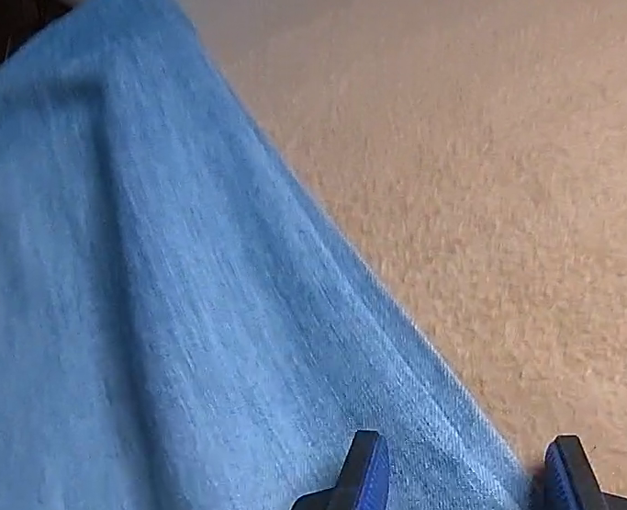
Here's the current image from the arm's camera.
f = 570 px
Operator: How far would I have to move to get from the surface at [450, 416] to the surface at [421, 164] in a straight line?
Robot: ~3.5 inches.
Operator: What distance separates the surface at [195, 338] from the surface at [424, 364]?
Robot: ~2.7 inches.
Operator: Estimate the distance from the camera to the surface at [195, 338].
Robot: ~6.6 inches.
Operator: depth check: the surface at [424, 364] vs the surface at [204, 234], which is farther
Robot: The surface at [204, 234].
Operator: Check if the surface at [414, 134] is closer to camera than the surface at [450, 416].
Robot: No.
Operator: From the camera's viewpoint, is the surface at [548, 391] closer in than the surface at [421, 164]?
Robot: Yes.
